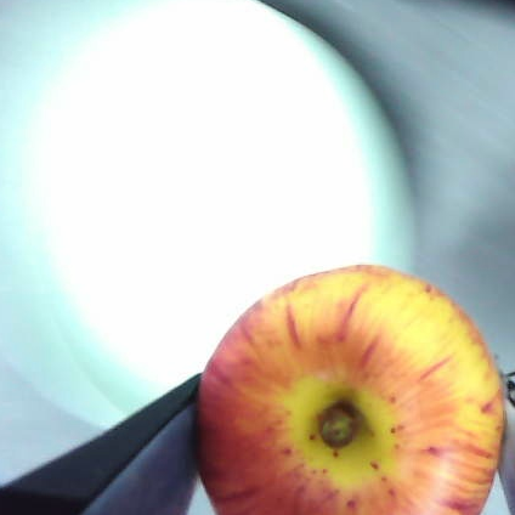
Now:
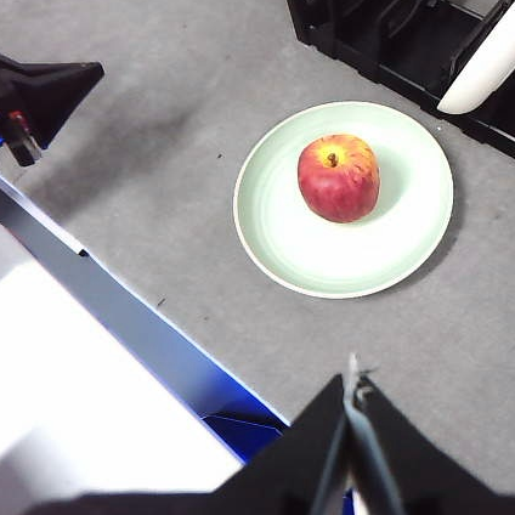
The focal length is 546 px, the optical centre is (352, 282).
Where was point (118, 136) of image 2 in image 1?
out of view
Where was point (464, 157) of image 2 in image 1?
[409, 50]
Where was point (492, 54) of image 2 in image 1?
out of view
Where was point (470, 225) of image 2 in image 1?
[451, 205]
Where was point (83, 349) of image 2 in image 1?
out of view
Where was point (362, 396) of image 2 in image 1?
on the gripper
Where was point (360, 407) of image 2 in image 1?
on the gripper
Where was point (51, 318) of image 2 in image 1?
out of view
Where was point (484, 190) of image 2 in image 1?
[463, 116]
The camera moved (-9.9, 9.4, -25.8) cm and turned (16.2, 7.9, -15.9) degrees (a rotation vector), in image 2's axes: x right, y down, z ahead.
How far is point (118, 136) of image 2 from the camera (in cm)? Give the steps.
Match in image 1: out of view, so can't triangulate
Estimated depth ≈ 57.1 cm
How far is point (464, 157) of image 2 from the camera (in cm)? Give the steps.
Match in image 1: (409, 50)
Lens distortion: small
Without the rotation = (409, 50) rotated by (-16.2, -7.9, 15.9) degrees = (369, 229)
Disparity in x = 369 - 464 = -95 px
Pixels from centre = 369 - 352 = 17 px
Depth = (focal length × move right - pixels from centre × move ahead) / disparity = (546 × (-9.9) - 17 × (-25.8)) / (-95) = (-5405.4 - (-438.6)) / (-95) = -4966.8 / (-95) = 52.3 cm
